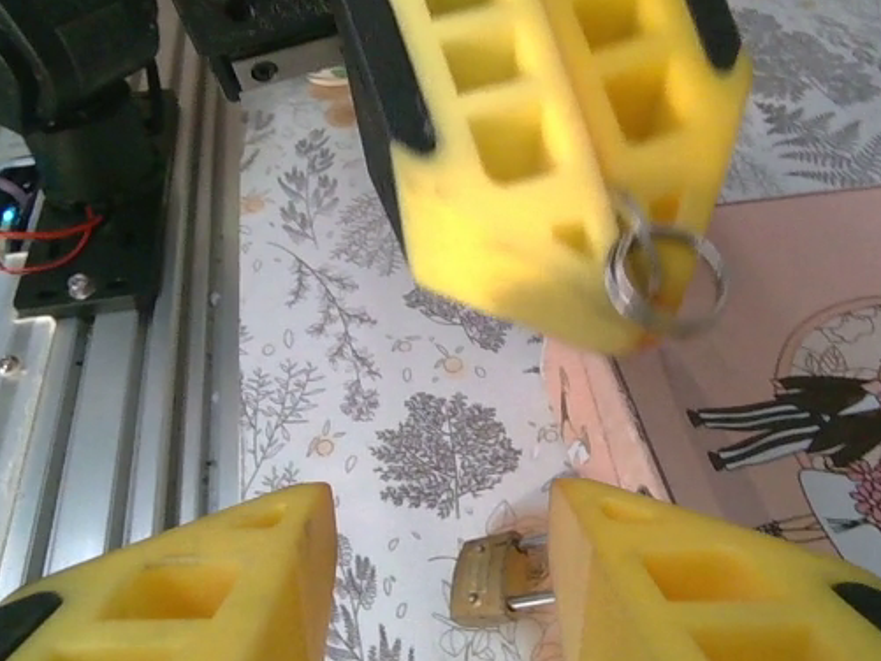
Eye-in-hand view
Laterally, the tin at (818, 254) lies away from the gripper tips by one hundred forty-nine millimetres right.
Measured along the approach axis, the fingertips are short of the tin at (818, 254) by one hundred sixty-eight millimetres.
